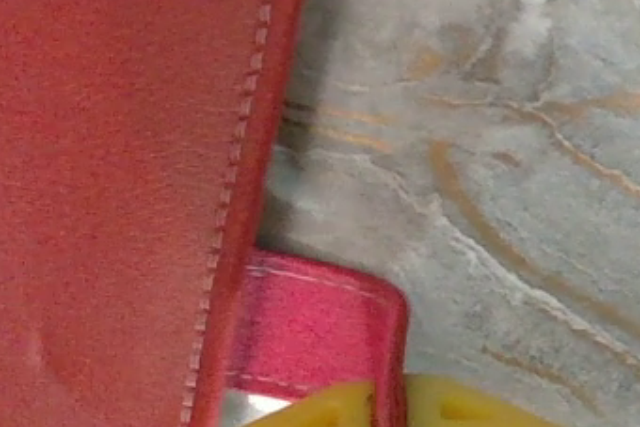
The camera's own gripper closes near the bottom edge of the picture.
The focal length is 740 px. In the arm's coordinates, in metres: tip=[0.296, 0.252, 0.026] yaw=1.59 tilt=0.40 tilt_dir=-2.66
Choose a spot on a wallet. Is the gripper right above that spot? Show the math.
Wallet: pixel (40, 192)
Spot straight below the gripper: (401, 384)
Gap right in the image ≈ -0.047 m
Gap up in the image ≈ 0.029 m
Image right, in the arm's axes = (cos(yaw), sin(yaw)) = (cos(1.59), sin(1.59)) = (-0.019, 1.000)
Image up, in the arm's axes = (-sin(yaw), cos(yaw)) = (-1.000, -0.019)
Move = gap right × image right + gap up × image up = -0.047 × (-0.019, 1.000) + 0.029 × (-1.000, -0.019) = (-0.028, -0.048) m
Target = tip + move = (0.296, 0.252) + (-0.028, -0.048) = (0.268, 0.204) m
Distance to move = √((-0.028)² + (-0.048)²) = 0.056 m
Lined up (within 0.02 m)? 0.056 ≥ 0.02, so no
